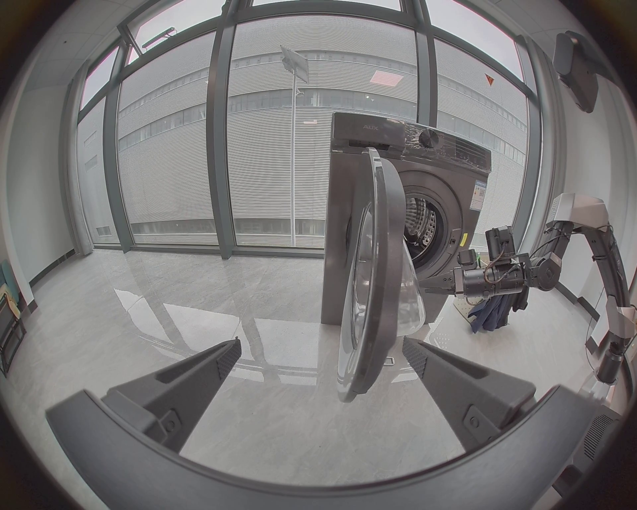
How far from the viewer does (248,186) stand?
47.58 inches

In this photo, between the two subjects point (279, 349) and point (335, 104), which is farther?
point (335, 104)

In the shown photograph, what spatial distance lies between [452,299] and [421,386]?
27.17 inches

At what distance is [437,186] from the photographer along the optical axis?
18.56 inches

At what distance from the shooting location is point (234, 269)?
118.6 centimetres

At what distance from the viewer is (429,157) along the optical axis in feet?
1.394

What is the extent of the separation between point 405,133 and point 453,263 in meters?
0.517

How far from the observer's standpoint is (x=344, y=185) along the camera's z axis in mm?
495

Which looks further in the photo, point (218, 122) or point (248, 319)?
point (218, 122)

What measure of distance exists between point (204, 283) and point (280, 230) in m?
0.687

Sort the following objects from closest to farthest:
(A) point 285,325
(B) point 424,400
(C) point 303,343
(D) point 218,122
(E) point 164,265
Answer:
(B) point 424,400
(C) point 303,343
(A) point 285,325
(D) point 218,122
(E) point 164,265

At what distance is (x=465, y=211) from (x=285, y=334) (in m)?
0.877

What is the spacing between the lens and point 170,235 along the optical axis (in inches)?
53.86

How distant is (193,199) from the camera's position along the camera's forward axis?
1.218 meters

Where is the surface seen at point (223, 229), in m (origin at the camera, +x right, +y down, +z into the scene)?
(-0.725, -0.192, 1.214)

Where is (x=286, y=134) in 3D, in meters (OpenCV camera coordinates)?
(-0.221, -0.834, 1.039)

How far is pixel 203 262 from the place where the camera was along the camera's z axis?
4.116ft

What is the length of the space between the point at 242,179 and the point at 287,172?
0.360 m

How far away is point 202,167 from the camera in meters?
1.106

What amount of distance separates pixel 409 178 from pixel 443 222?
0.208 metres

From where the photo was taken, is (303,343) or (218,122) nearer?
(303,343)

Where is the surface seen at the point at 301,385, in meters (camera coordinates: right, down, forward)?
(-0.059, 0.461, 0.518)

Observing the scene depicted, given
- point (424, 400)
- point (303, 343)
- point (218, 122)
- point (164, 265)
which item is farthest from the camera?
point (164, 265)
